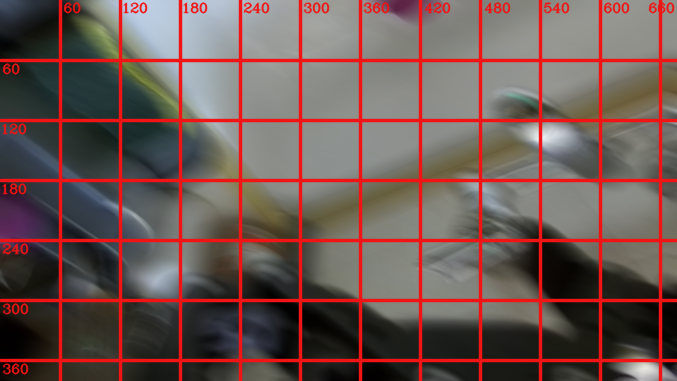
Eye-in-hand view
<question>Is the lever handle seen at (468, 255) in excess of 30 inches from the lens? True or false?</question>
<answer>False.</answer>
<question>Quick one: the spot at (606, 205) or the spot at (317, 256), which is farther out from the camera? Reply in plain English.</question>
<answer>Between the spot at (317, 256) and the spot at (606, 205), the object deeper in the scene is the spot at (317, 256).</answer>
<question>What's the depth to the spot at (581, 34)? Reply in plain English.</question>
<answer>The camera sees the spot at (581, 34) at a depth of 21.1 inches.</answer>
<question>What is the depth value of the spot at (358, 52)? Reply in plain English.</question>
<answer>The image puts the spot at (358, 52) at a depth of 22.9 inches.</answer>
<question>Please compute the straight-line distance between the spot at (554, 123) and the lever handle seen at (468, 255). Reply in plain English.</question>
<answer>The Euclidean distance from the spot at (554, 123) to the lever handle seen at (468, 255) measures 5.3 inches.</answer>
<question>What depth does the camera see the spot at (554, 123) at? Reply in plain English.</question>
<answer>The camera is separated from the spot at (554, 123) by 9.7 inches.</answer>
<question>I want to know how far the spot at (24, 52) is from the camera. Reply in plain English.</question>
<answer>Along the camera's viewing axis, the spot at (24, 52) is 12.5 inches out.</answer>
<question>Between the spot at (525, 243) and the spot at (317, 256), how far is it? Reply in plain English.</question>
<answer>In the real scene, the spot at (317, 256) and the spot at (525, 243) are separated by 15.9 inches, point to point.</answer>
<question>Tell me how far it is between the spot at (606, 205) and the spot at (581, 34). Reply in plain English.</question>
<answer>As the crow flies, the spot at (606, 205) to the spot at (581, 34) is 10.5 inches.</answer>
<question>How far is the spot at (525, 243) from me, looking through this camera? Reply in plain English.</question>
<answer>From where the picture was taken, the spot at (525, 243) is about 6.1 inches away.</answer>
